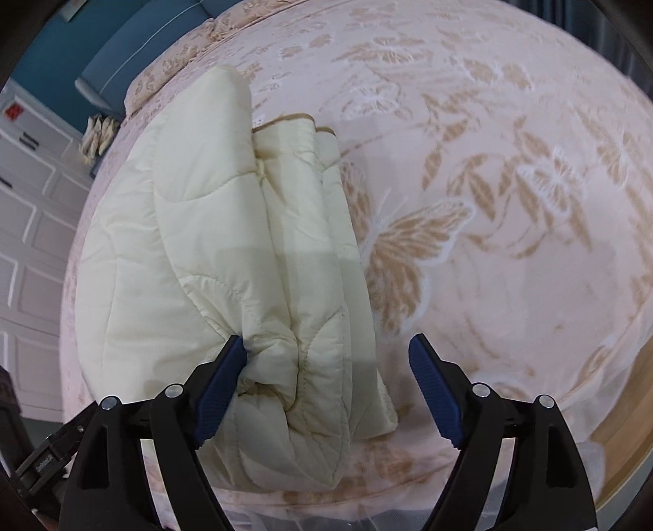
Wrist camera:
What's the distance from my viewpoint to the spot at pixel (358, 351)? About 12.6 centimeters from the camera.
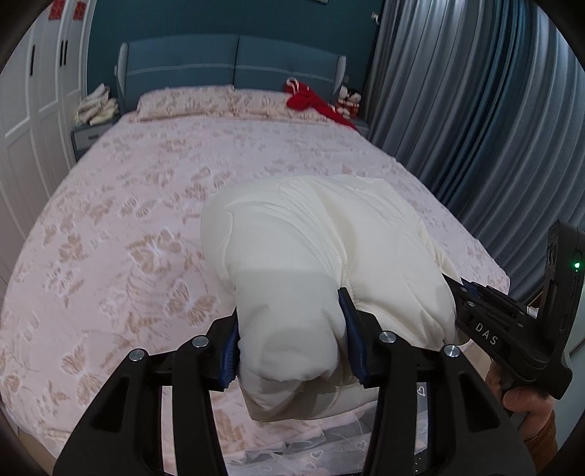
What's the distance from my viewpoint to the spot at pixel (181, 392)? About 4.8 centimeters from the camera.
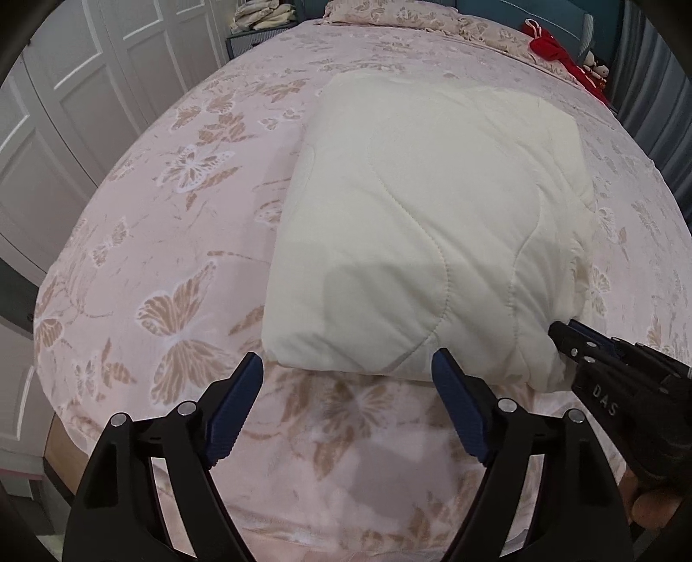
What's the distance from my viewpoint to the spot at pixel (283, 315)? About 12.4 centimeters from the camera.
